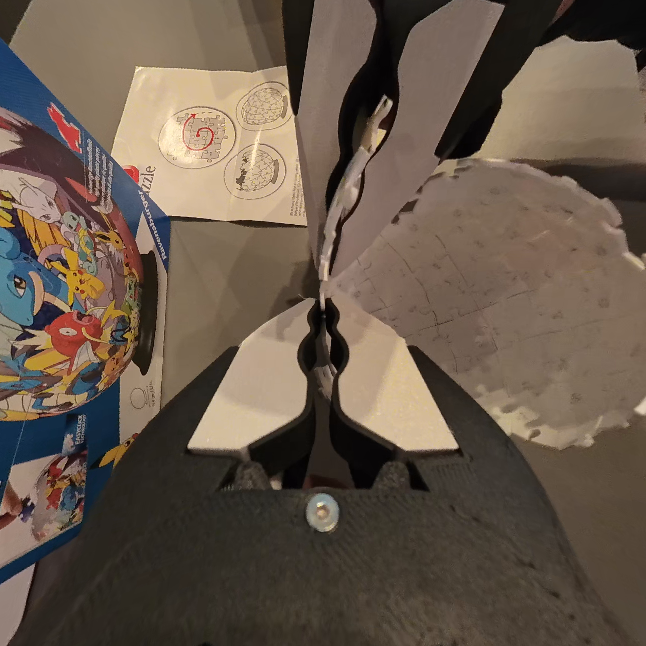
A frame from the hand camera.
the surface at [525, 98] depth estimate (inches)	9.1
range to the surface at [223, 94] (inches)	9.4
more distant: the surface at [642, 320] or the surface at [465, 454]	surface at [642, 320]
depth offset the surface at [557, 36] relative to the surface at [309, 97] (inches)	1.4
measured depth of the surface at [97, 17] (inches)	10.3
line length the surface at [223, 94] to the surface at [525, 98] (inches)	10.2
true distance the surface at [557, 36] to the surface at [309, 97] (inches)	5.8
